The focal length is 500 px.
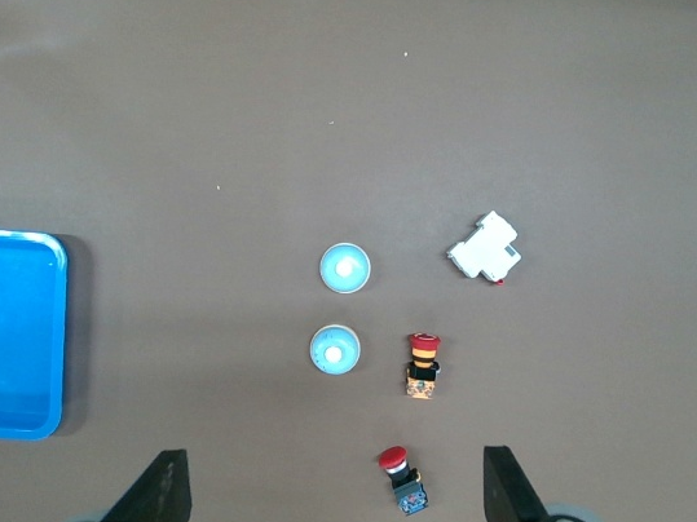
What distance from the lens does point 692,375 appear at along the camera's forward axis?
0.62 m

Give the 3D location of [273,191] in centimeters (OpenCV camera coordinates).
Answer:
(-9.5, -8.8, 64.7)

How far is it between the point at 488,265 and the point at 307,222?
0.23 metres

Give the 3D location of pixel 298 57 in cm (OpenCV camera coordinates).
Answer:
(-6.3, -25.8, 64.3)

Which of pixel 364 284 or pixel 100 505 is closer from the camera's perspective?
pixel 364 284

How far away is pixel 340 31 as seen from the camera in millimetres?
640

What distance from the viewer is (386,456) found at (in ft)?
2.05

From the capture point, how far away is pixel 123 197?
658 millimetres

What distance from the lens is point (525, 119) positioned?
627 millimetres

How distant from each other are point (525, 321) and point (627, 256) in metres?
0.15

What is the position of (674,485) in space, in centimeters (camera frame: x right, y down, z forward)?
(42.3, 29.1, 61.9)

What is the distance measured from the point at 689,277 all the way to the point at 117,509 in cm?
70.1

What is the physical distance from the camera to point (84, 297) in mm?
662

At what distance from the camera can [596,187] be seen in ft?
2.04

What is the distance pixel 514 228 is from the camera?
62.9 centimetres

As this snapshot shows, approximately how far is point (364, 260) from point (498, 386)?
239 millimetres

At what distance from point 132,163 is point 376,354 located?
400 millimetres

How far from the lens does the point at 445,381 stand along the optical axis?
2.087ft

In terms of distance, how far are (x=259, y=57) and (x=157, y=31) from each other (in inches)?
5.35
